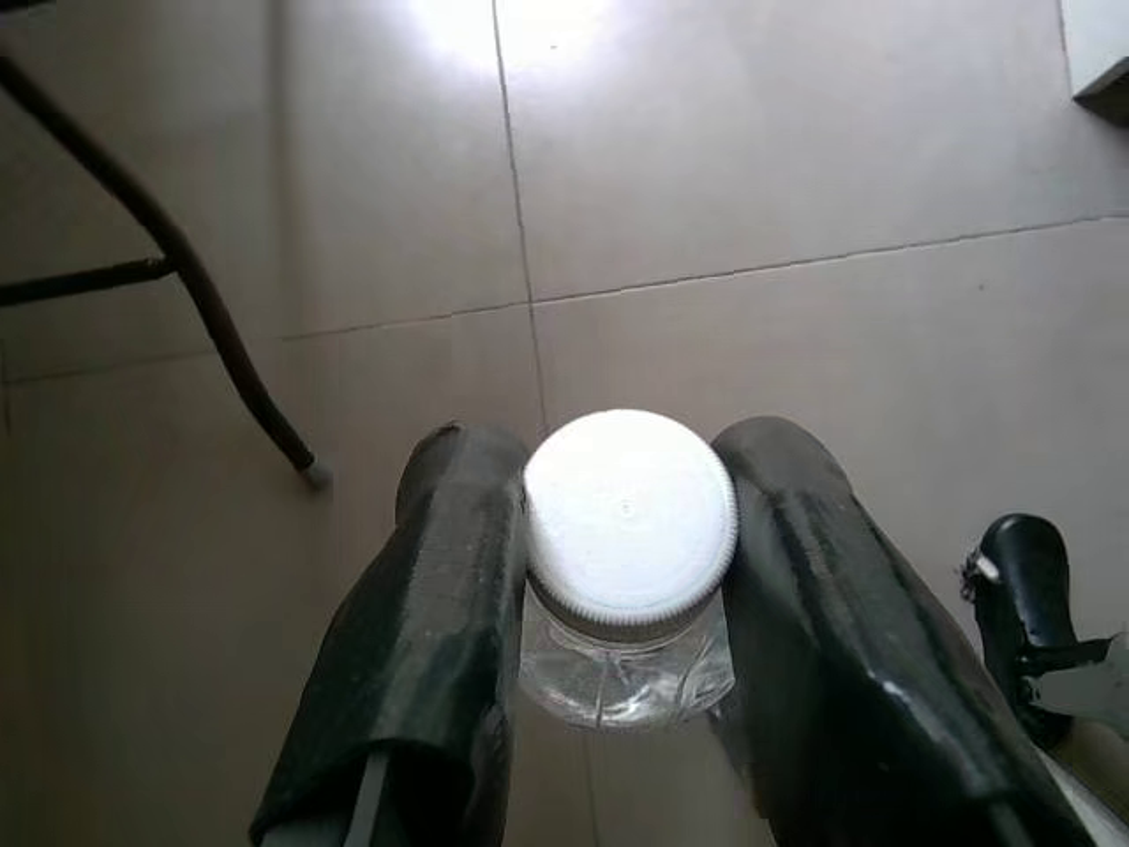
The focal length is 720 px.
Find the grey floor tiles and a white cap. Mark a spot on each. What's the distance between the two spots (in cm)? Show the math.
Grey floor tiles: pixel (741, 159), depth ≈ 67.6 cm
White cap: pixel (632, 523), depth ≈ 8.5 cm
Offset in the image plane ≈ 30.3 cm
Depth offset = 67.6 - 8.5 = 59.1 cm
Total distance = √(offset in the image plane² + depth offset²) = √(30.3² + 59.1²) = 66.4 cm
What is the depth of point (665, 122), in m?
0.69
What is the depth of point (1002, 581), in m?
0.62
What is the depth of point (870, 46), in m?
0.66
